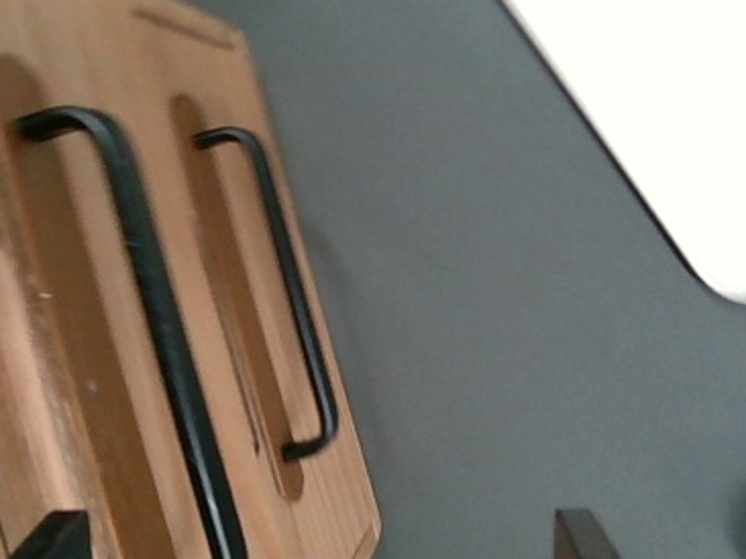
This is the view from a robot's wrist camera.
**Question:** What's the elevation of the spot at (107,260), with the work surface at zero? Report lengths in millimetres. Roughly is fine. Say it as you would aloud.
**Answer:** Two hundred forty-eight millimetres.

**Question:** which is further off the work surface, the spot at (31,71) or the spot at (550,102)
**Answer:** The spot at (31,71).

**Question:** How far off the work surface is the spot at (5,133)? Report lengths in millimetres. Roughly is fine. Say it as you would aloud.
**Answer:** Two hundred eighty-four millimetres.

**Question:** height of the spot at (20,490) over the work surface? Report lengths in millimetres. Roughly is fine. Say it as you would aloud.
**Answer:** Three hundred fourteen millimetres.

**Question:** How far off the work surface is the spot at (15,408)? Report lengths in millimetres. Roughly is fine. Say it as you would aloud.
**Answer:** Three hundred six millimetres.

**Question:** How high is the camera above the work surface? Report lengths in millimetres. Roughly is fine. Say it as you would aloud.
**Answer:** Four hundred ninety millimetres.

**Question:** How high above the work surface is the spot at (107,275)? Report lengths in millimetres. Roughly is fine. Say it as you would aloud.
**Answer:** Two hundred fifty-one millimetres.

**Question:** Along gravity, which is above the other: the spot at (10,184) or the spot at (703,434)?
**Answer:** The spot at (10,184).

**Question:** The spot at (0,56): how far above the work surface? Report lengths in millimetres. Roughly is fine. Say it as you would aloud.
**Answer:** Two hundred seventy-five millimetres.

